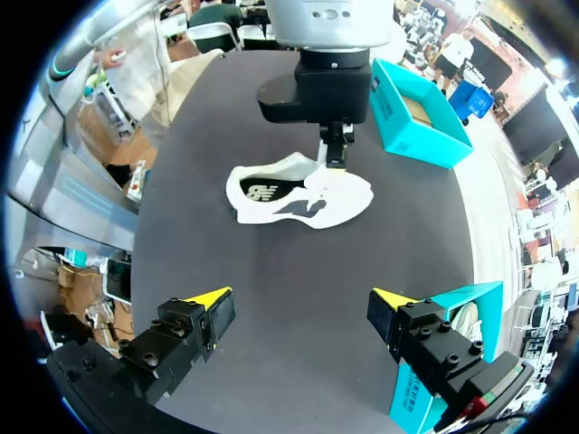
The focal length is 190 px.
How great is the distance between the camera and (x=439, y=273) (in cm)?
40.3

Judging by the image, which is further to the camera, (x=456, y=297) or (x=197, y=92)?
(x=197, y=92)

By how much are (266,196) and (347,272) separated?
0.734 feet

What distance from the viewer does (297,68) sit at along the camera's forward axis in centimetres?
12.4

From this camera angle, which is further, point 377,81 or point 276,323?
point 377,81

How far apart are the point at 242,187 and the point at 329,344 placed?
14.04 inches

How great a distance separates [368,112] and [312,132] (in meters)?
0.235

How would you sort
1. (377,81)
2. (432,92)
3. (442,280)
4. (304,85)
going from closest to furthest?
(304,85) → (442,280) → (377,81) → (432,92)

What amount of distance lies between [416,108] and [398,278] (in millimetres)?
695

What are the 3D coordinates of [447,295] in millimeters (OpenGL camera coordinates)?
(374, -188, -359)

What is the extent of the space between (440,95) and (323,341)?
0.910 metres

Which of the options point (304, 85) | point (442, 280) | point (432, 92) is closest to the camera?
point (304, 85)

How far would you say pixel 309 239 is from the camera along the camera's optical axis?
38.6 centimetres

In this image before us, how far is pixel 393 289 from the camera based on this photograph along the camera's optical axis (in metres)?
0.377

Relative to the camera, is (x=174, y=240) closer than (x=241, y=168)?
No

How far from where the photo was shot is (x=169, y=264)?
32.9 cm

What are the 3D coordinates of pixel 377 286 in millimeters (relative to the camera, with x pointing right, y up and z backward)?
(164, -139, -376)

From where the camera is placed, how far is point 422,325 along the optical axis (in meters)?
0.063

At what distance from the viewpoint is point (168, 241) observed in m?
0.341

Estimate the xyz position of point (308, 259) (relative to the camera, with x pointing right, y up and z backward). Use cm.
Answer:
(1.3, -7.5, -37.4)

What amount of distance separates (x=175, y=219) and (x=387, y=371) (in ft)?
2.001

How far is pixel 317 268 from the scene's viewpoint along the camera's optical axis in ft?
1.217

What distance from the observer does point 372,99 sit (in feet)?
1.719
